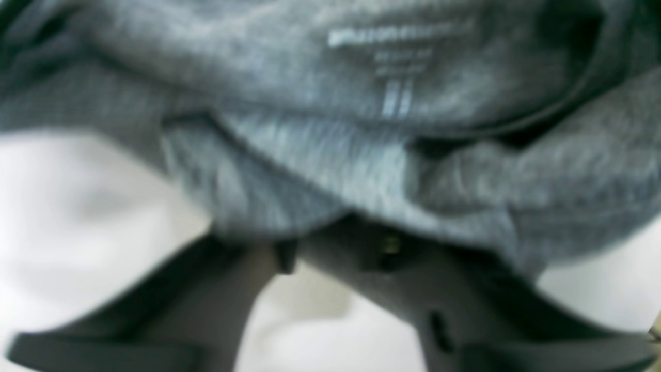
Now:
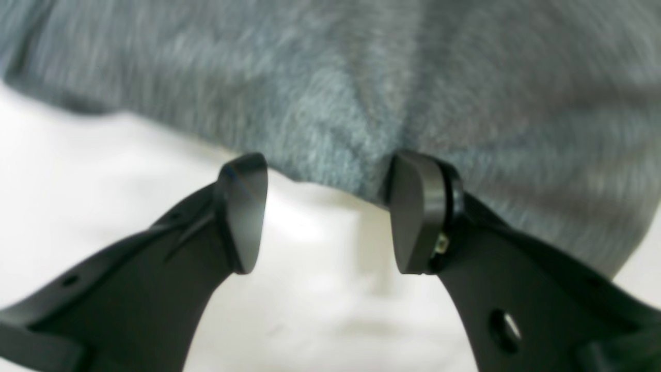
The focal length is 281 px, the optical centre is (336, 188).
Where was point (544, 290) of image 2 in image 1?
on the gripper
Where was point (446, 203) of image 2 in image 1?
moved
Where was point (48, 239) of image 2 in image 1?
out of view
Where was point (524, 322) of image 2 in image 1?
on the gripper
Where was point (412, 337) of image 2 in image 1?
out of view
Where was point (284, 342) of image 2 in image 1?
out of view
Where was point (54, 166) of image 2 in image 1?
out of view
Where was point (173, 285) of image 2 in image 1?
on the gripper
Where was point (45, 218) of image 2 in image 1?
out of view
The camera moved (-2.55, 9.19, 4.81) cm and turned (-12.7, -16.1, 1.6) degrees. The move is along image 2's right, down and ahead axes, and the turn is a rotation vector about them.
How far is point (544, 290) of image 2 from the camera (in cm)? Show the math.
In image 1: it moves with the camera, so can't triangulate
Depth by eye ≈ 5.6 cm
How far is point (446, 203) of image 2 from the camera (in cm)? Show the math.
In image 1: it moved, so can't triangulate
Depth by eye ≈ 7.9 cm
